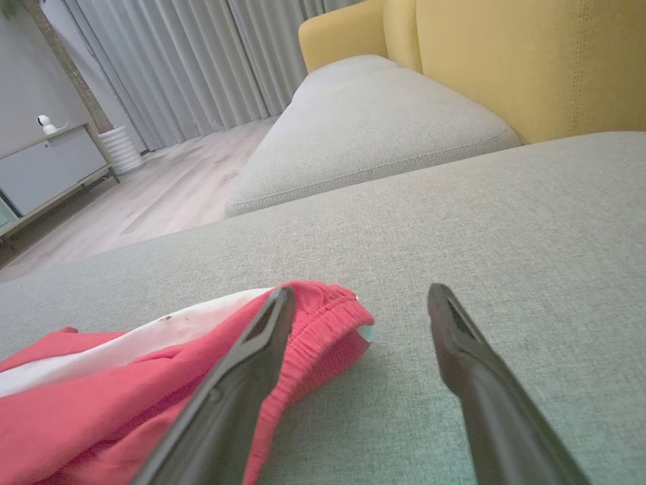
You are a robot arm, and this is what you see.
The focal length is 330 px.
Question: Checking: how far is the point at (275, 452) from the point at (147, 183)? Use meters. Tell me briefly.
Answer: Approximately 2.78 m.

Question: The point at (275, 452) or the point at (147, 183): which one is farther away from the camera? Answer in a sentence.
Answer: It's the point at (147, 183).

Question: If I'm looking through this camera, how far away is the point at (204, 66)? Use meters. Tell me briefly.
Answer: Estimated at 3.45 m.

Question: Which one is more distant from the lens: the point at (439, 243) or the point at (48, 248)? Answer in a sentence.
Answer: The point at (48, 248) is farther.

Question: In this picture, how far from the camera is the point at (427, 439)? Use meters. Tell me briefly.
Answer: About 0.13 m from the camera.

